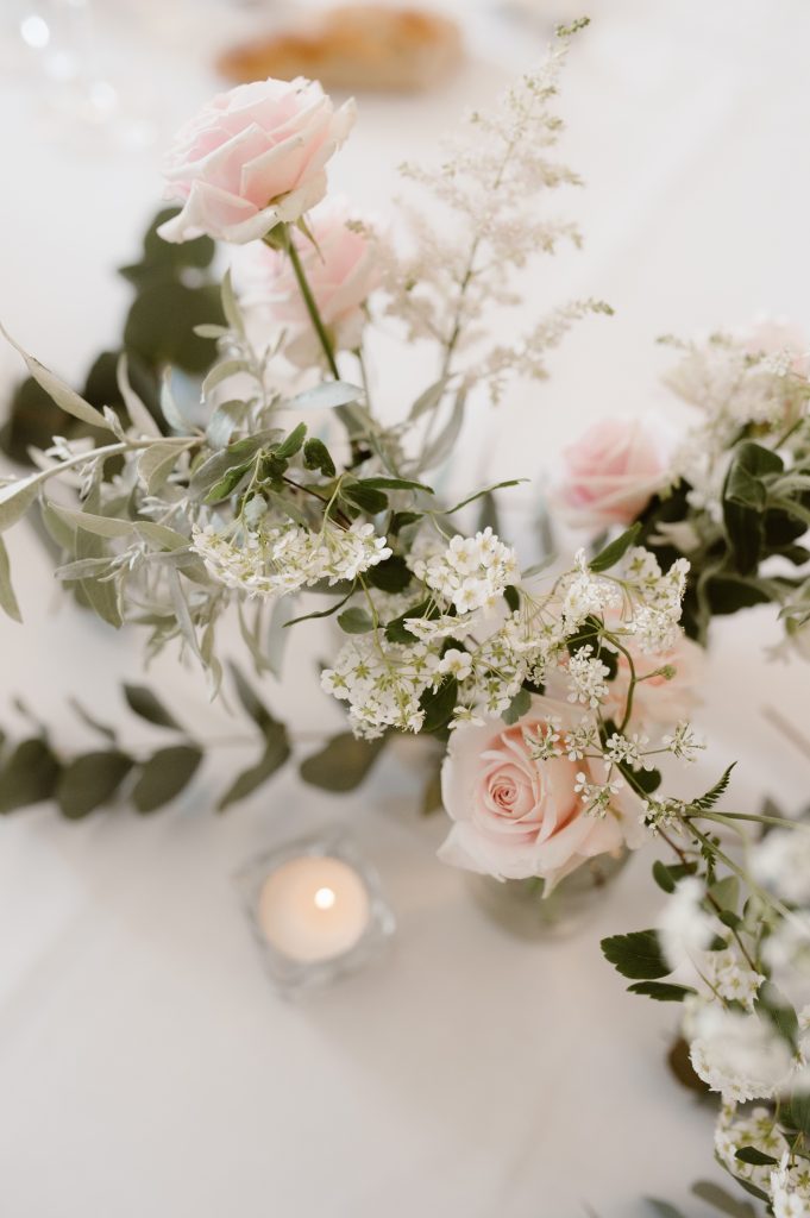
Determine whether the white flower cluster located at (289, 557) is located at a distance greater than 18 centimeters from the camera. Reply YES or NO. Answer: YES
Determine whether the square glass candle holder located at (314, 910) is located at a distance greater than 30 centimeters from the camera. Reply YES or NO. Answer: YES
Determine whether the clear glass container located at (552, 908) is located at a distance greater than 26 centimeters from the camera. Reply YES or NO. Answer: YES
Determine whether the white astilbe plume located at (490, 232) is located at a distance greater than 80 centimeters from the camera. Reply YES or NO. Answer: NO
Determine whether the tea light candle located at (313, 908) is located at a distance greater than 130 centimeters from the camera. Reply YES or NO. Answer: NO
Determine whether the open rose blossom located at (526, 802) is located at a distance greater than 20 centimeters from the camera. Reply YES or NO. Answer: YES
